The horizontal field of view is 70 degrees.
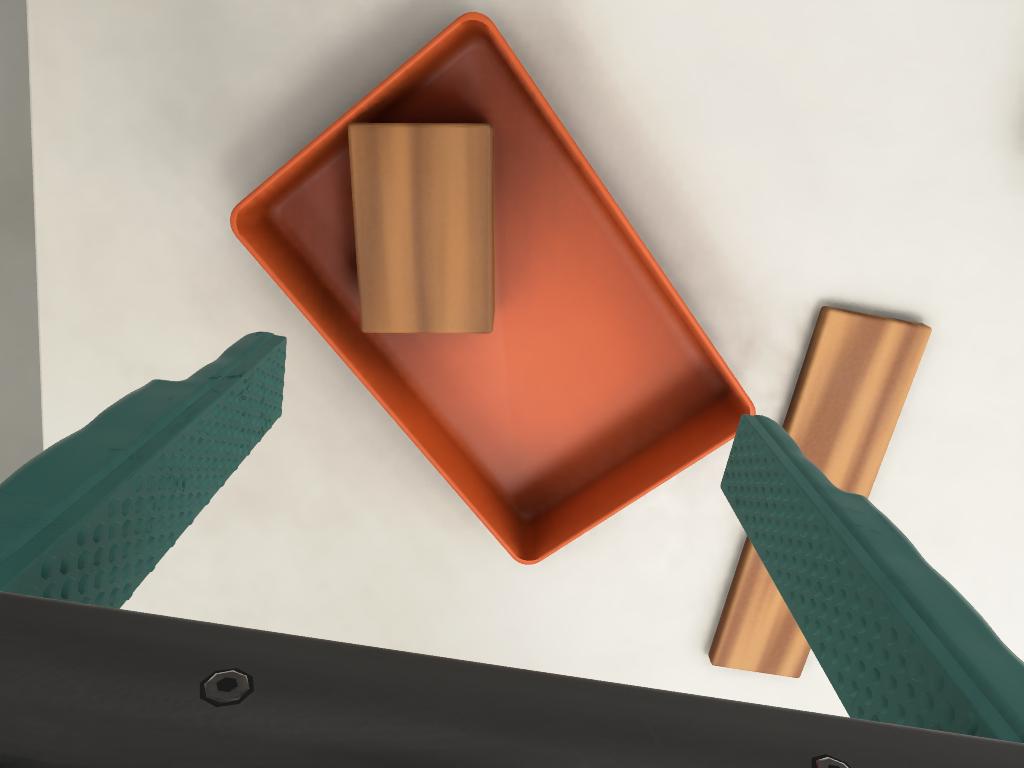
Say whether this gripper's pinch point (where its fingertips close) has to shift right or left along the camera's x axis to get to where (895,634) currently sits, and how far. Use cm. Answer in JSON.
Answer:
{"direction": "right", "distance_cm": 6.4}

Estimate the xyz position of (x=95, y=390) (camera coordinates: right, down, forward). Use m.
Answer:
(-0.221, 0.003, 0.386)

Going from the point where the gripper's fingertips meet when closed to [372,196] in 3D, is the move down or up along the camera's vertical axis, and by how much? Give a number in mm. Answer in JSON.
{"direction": "up", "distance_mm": 88}

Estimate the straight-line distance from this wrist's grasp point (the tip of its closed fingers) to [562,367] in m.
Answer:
0.17

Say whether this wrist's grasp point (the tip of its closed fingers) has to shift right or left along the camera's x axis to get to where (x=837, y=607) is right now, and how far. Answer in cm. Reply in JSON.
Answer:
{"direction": "right", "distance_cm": 6.3}

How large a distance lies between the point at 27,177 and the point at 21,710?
3.943ft

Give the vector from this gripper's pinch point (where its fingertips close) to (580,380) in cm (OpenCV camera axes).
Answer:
(3.6, -1.0, 17.2)

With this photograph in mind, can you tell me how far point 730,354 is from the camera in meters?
0.38

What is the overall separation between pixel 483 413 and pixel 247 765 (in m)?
0.33

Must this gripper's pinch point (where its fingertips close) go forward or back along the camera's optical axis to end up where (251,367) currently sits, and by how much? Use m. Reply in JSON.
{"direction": "back", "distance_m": 0.034}

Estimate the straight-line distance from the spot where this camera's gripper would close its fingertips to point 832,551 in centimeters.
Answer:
9.3

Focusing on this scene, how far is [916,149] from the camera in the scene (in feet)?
1.13

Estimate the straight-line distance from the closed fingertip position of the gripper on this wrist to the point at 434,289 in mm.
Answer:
130

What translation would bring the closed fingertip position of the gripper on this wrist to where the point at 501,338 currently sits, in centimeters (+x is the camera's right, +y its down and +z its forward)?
(-0.5, -3.2, 16.5)

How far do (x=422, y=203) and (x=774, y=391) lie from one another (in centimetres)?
20.8

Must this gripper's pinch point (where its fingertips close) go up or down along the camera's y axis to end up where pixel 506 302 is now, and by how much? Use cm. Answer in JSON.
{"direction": "up", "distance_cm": 5.0}

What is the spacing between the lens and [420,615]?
432 millimetres

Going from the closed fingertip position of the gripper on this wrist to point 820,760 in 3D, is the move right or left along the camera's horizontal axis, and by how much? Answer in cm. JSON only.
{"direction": "right", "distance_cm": 3.1}

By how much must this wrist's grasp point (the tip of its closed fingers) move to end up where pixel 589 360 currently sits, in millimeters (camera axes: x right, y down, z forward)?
(40, -21, 168)

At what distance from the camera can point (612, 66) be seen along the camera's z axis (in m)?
0.33
